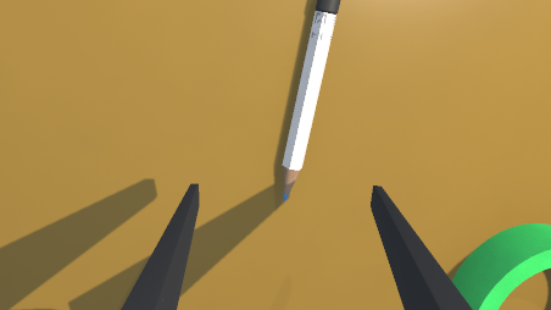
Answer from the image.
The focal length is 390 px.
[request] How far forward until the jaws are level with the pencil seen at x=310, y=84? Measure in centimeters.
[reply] 3.6 cm.
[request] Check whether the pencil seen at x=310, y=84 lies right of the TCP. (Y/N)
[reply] Y.
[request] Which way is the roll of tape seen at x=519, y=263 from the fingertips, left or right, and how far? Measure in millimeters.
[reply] Right 132 mm.
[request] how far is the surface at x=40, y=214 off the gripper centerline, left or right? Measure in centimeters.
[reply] Left 11.4 cm.
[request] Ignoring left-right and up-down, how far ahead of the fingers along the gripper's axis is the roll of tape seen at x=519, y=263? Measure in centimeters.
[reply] 2.9 cm.
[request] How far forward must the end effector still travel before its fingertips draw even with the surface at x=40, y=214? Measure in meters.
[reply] 0.015 m.
